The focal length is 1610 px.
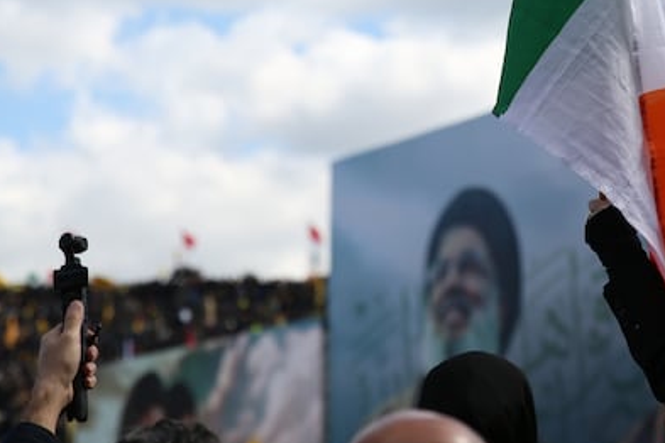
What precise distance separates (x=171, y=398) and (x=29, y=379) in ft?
18.2

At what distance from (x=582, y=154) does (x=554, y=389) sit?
13.5 m

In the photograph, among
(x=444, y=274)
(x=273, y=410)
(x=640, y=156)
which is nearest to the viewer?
(x=640, y=156)

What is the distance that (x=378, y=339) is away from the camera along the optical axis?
69.4 ft

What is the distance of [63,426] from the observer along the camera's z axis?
3.33 m

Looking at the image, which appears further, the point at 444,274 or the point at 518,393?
the point at 444,274

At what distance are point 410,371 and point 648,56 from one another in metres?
16.1

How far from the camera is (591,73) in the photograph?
14.7 ft

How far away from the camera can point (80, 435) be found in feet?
97.9

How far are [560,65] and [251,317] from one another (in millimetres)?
25148

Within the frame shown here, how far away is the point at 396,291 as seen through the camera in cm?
2087

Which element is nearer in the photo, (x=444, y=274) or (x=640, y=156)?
(x=640, y=156)

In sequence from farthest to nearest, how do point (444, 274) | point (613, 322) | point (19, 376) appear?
point (19, 376)
point (444, 274)
point (613, 322)

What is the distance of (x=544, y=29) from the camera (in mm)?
4651

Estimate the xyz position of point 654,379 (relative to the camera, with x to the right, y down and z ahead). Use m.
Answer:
(0.73, 0.36, 3.66)

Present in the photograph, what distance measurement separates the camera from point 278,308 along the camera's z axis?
29.8 meters

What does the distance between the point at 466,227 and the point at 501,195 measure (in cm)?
85

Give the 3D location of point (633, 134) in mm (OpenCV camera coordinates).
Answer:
(813, -234, 4300)

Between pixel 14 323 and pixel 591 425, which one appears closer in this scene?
pixel 591 425

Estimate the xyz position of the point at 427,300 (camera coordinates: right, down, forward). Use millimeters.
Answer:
(1183, 982, 20144)

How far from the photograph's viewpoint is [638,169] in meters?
4.22

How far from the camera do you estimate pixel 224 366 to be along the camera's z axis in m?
25.2

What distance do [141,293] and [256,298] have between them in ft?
7.09
